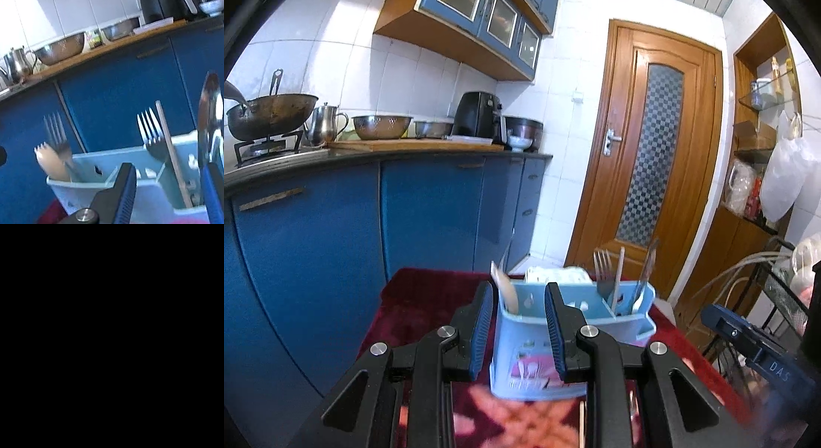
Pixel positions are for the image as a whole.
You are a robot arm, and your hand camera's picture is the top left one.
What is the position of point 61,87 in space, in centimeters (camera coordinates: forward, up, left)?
(73.1, 7.3, 15.6)

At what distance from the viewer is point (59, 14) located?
47.64 inches

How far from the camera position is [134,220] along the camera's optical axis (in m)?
0.216

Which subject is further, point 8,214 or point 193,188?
point 8,214

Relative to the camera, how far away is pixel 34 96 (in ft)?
2.285

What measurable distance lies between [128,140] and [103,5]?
0.856m

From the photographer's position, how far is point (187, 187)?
246 mm

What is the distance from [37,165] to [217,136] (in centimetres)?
61.5

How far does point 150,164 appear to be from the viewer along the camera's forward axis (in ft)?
0.860

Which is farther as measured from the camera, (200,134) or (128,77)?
(128,77)

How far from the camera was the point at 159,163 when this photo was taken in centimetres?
25.6

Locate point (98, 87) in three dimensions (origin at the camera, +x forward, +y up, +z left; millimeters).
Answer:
(788, 77, 45)

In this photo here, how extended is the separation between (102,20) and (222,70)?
712 mm

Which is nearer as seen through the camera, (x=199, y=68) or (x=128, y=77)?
(x=128, y=77)

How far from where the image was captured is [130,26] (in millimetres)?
1131

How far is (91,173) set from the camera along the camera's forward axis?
1.012 feet

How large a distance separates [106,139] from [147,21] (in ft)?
2.467
